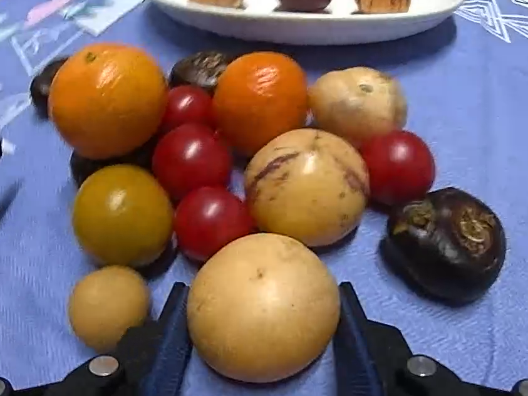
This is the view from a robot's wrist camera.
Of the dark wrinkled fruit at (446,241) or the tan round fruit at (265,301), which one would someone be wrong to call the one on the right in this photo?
The tan round fruit.
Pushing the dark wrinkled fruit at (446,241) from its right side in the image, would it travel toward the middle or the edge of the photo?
The middle.
